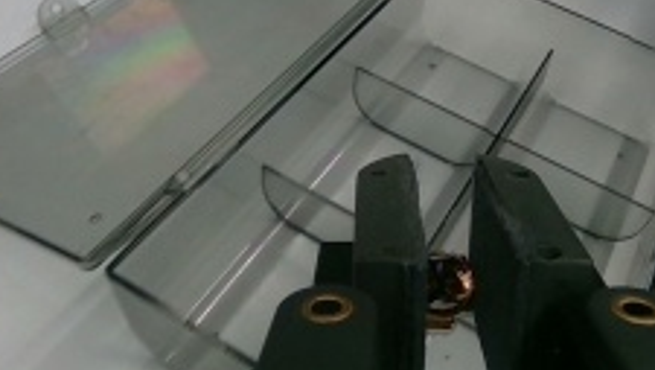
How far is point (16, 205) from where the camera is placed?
0.225 m

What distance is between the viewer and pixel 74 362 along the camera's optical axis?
0.193 metres

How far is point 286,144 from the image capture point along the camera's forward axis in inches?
8.58

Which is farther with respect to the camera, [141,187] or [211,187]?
[141,187]

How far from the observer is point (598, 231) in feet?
0.715

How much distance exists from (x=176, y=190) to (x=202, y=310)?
0.048 m

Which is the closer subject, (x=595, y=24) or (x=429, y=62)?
(x=595, y=24)

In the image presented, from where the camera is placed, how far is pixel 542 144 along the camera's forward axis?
0.838 feet

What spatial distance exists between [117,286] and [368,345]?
113 mm

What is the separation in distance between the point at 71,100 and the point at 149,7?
6.4 centimetres

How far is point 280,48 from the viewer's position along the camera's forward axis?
28.2cm

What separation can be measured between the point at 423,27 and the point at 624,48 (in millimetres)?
90

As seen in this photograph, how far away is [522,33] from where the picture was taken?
0.255 metres

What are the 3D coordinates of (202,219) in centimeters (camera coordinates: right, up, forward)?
(-3.6, -1.0, 19.1)

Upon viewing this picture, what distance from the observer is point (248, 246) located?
219 millimetres

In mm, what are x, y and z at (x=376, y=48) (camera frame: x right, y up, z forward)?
(20, 55, 250)

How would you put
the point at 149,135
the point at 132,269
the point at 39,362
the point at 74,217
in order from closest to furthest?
the point at 132,269
the point at 39,362
the point at 74,217
the point at 149,135

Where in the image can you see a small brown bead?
(446, 284)
